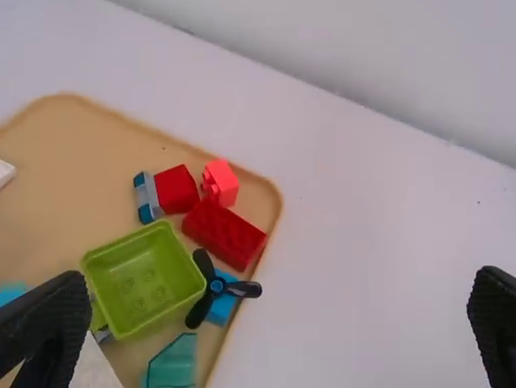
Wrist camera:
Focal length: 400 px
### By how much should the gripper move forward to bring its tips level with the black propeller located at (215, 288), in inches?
Approximately 5.8 in.

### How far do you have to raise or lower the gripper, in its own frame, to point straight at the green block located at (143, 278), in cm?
Move the gripper 14.0 cm down.

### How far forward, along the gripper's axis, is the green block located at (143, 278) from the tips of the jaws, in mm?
Around 147 mm to go.

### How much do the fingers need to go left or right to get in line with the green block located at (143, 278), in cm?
From here, 9.9 cm to the left.

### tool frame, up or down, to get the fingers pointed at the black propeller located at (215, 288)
Move down.

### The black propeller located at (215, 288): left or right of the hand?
Left, as far as I can tell.

